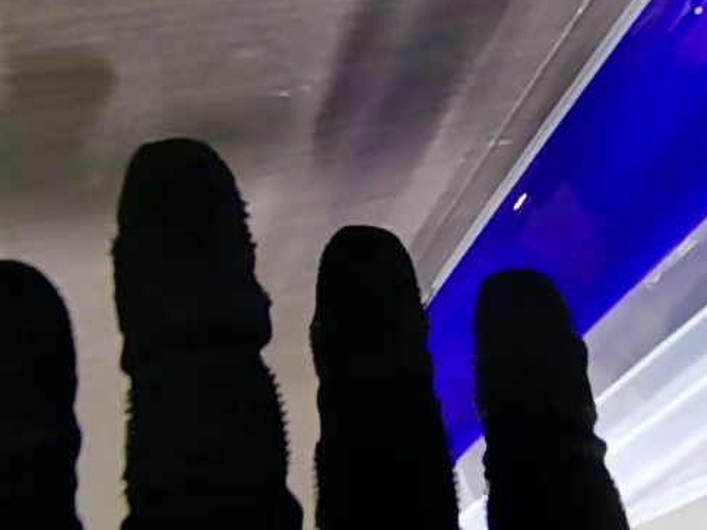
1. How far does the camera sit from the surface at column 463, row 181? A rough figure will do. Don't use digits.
Seven inches
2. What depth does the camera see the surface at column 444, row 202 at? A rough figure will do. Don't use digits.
Eight inches
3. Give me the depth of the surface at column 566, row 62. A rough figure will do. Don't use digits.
Seven inches
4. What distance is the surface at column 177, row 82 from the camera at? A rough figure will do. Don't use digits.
Five inches
